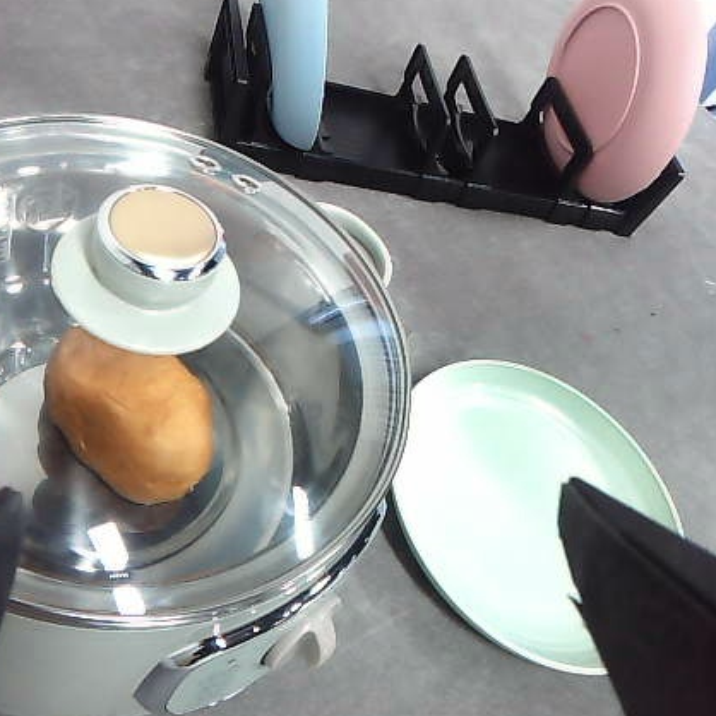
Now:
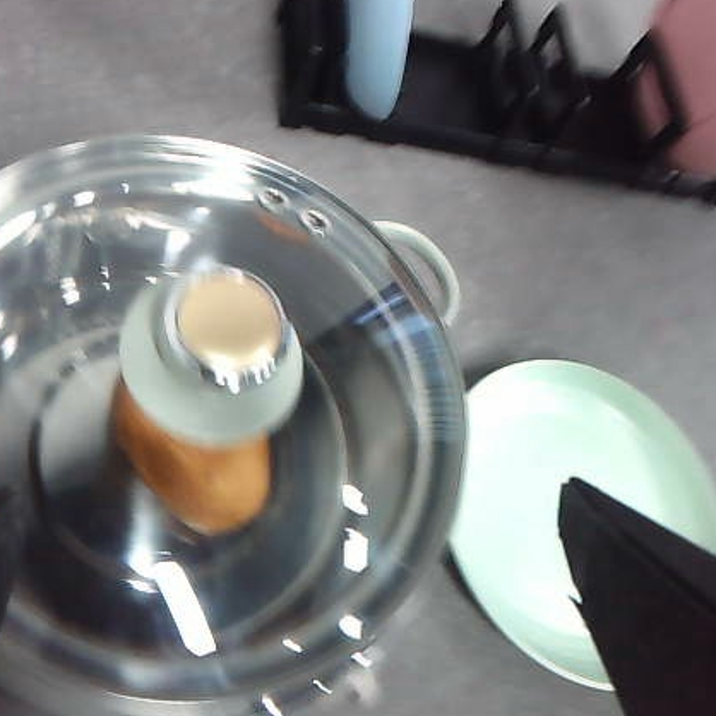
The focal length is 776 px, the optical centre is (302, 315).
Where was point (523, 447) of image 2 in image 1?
[471, 448]
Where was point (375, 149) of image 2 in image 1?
[305, 185]
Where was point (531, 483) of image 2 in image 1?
[483, 482]
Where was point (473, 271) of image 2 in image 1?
[407, 290]
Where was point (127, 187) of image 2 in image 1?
[62, 165]
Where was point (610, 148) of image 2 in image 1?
[525, 184]
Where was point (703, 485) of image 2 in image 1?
[651, 476]
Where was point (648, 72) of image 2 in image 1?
[551, 115]
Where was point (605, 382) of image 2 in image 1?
[544, 383]
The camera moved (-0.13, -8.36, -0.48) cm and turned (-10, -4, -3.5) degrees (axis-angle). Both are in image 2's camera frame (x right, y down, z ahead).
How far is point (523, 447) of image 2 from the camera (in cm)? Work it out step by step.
Match in image 1: (471, 448)
Lens distortion: small
Corrected for the turn = (471, 448) rotated by (10, 4, 3.5) degrees = (521, 324)
Parallax in y = 324 - 447 = -123 px
Pixels from centre = 324 - 315 = 9 px
Depth = (focal length × move down - pixels from centre × move ahead) / parallax = (776 × (-8.36) - 9 × (-0.48)) / (-123) = (-6487.36 - (-4.32)) / (-123) = -6483.04 / (-123) = 52.7 cm
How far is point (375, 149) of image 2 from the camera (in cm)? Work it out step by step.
Match in image 1: (305, 185)
Lens distortion: small
Corrected for the turn = (305, 185) rotated by (10, 4, 3.5) degrees = (373, 42)
Parallax in y = 42 - 149 = -107 px
Pixels from centre = 42 - 315 = -273 px
Depth = (focal length × move down - pixels from centre × move ahead) / parallax = (776 × (-8.36) - (-273) × (-0.48)) / (-107) = (-6487.36 - 131.04) / (-107) = -6618.4 / (-107) = 61.9 cm
